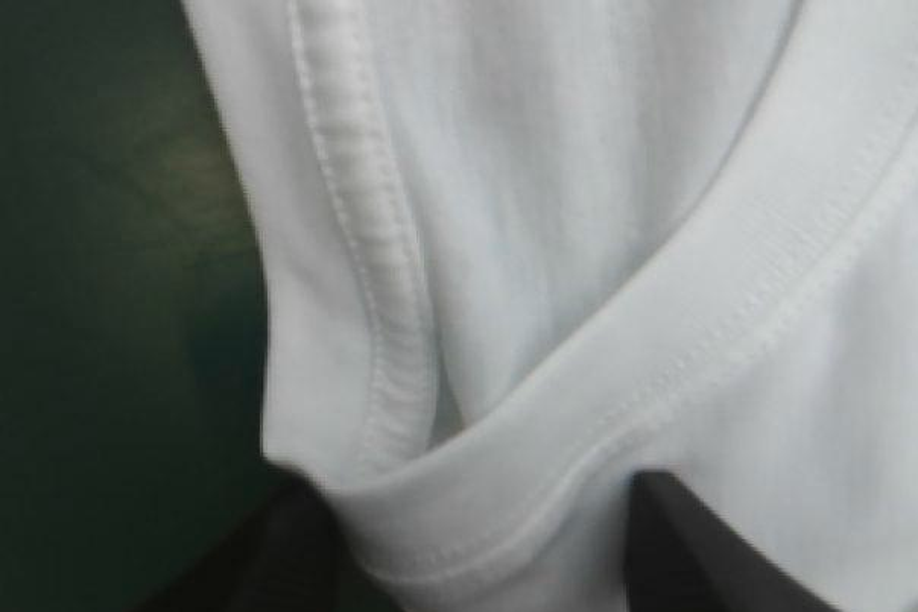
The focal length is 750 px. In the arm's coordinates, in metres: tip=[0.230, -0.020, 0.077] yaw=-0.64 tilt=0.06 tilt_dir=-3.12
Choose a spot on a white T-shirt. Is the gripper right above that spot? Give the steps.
White T-shirt: at (585, 242)
Where the gripper would land: (490, 524)
Offset right in the image ~ 0.015 m
Offset up in the image ~ 0.045 m
Image right, in the arm's axes = (cos(yaw), sin(yaw)) = (cos(-0.64), sin(-0.64)) = (0.802, -0.597)
Image up, in the arm's axes = (-sin(yaw), cos(yaw)) = (0.597, 0.802)
Move = offset right * image right + offset up * image up = 0.015 * (0.802, -0.597) + 0.045 * (0.597, 0.802) = (0.039, 0.027) m
New position = tip + move = (0.230, -0.020) + (0.039, 0.027) = (0.269, 0.007) m
Length of the move = sqrt(0.039**2 + 0.027**2) = 0.047 m
Lined up (within 0.02 m)? 0.047 >= 0.02, so no
